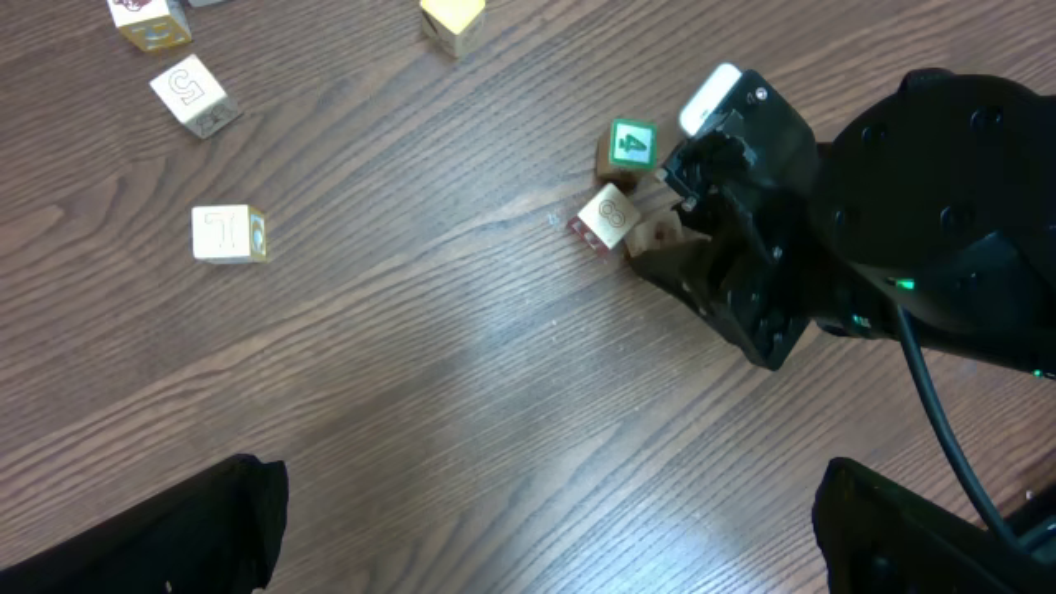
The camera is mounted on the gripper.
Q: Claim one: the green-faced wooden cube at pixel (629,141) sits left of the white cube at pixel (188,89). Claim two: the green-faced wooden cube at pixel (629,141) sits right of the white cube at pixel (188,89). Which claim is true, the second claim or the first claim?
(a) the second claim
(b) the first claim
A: (a) the second claim
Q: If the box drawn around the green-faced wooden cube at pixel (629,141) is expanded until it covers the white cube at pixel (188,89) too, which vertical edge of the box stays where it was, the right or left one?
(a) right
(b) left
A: (a) right
